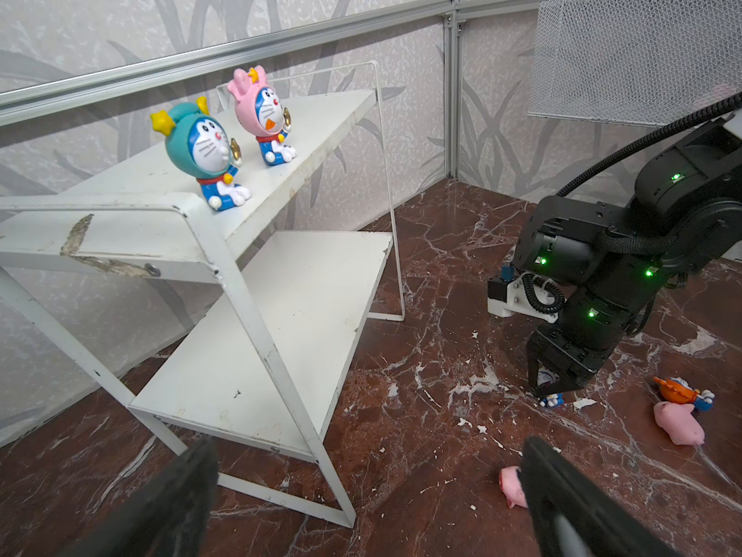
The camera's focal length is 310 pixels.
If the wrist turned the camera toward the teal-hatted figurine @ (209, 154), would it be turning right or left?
left
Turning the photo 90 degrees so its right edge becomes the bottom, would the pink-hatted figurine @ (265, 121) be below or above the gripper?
above
